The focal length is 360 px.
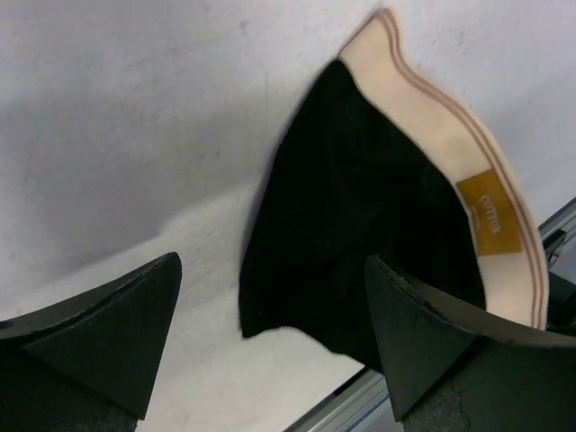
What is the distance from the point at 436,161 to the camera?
228mm

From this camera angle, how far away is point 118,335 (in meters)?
0.094

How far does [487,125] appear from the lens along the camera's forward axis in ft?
0.904

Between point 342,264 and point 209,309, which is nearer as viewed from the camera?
point 209,309

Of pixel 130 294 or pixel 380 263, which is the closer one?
pixel 130 294

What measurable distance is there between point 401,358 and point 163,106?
126 millimetres

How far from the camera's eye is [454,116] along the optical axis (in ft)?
0.710

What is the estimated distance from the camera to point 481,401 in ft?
0.206

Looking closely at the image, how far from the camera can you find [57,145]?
12.7cm

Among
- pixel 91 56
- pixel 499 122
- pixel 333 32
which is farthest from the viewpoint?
pixel 499 122

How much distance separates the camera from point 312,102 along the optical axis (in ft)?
0.578

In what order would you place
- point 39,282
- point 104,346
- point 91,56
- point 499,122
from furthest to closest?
point 499,122 → point 39,282 → point 91,56 → point 104,346

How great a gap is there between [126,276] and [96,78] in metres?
0.071

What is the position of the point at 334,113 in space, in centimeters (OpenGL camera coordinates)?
(2.5, 5.6, -18.5)

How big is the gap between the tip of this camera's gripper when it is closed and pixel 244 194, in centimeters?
4.6

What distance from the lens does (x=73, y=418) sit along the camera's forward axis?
77 millimetres

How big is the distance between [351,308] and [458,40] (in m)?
0.189

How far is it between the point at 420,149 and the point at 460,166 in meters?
0.027

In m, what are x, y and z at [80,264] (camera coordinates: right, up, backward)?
(-0.088, -0.019, -0.150)

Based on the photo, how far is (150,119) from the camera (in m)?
0.141

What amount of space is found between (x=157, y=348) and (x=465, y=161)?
0.203 metres

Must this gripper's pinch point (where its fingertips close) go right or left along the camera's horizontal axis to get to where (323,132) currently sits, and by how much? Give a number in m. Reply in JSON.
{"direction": "right", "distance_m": 0.025}

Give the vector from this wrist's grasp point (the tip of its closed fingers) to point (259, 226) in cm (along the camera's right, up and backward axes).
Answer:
(-0.9, 1.4, -4.4)

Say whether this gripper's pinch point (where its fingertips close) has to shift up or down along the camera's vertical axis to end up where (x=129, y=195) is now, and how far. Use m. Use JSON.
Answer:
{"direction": "up", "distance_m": 0.027}

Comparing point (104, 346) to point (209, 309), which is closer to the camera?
point (104, 346)

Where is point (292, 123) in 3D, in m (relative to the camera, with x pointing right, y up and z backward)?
(0.003, 0.048, -0.177)

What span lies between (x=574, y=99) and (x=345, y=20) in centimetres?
30.3
